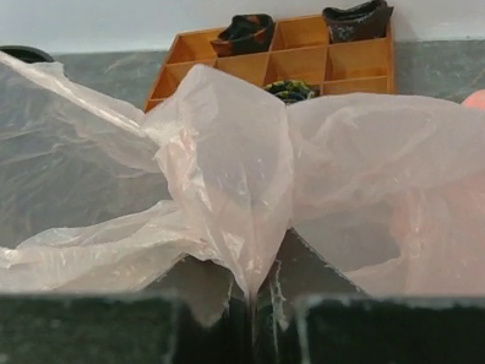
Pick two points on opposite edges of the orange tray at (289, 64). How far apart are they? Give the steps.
True size: about 34.6 cm
Edge pixels: (161, 68), (393, 51)
Size in pixels = sqrt((393 - 161)^2 + (68 - 51)^2) = 233 px
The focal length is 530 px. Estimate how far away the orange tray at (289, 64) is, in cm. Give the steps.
Depth = focal length * true size / size in pixels = 530 * 34.6 / 233 = 78.7 cm
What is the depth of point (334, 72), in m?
0.759
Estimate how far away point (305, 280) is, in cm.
8.2
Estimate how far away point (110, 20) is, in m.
0.963
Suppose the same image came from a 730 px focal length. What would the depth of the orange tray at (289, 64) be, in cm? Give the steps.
Depth = focal length * true size / size in pixels = 730 * 34.6 / 233 = 108.4 cm
